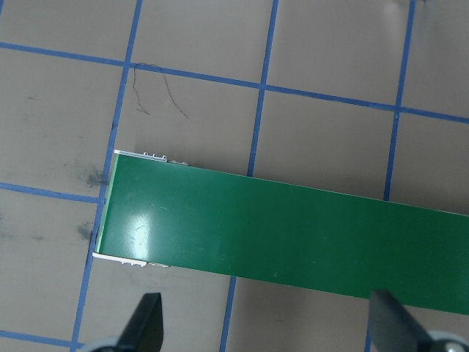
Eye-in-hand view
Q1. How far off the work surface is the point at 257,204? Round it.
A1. 7 cm.

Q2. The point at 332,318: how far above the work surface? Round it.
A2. 0 cm.

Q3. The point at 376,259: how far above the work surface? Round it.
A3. 7 cm.

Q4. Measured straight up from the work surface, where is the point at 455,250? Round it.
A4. 7 cm.

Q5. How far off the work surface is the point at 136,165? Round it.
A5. 7 cm.

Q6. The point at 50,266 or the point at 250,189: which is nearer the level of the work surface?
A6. The point at 50,266.

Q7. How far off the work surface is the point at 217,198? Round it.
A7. 7 cm.

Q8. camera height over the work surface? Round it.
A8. 58 cm.

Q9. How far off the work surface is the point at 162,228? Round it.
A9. 7 cm.

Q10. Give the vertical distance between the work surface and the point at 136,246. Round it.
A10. 7 cm.

